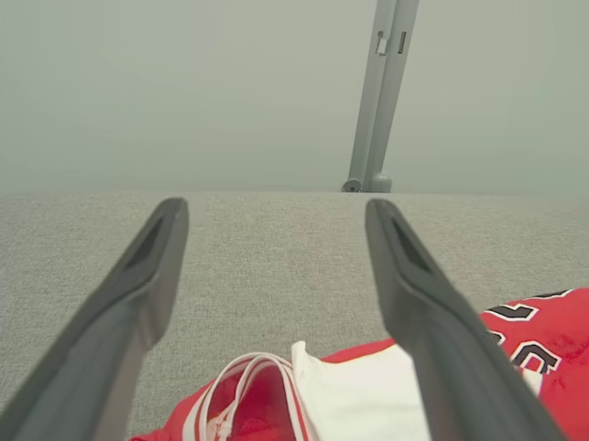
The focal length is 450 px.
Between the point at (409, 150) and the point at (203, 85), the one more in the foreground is the point at (203, 85).
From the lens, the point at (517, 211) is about 51.8 cm away.
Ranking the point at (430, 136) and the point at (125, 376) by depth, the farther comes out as the point at (430, 136).
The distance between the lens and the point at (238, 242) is 39.7 cm.
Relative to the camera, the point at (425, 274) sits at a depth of 8.6 cm.
